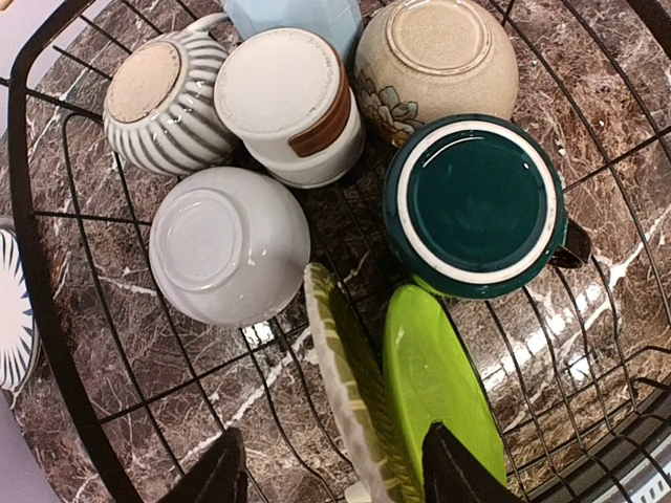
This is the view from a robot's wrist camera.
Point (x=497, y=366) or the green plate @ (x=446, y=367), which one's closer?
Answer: The green plate @ (x=446, y=367).
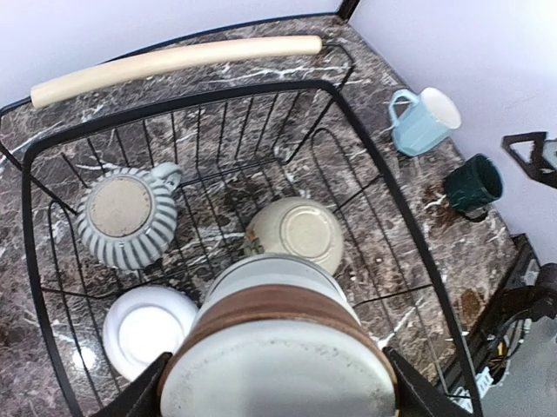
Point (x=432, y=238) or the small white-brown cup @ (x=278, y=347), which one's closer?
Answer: The small white-brown cup @ (x=278, y=347).
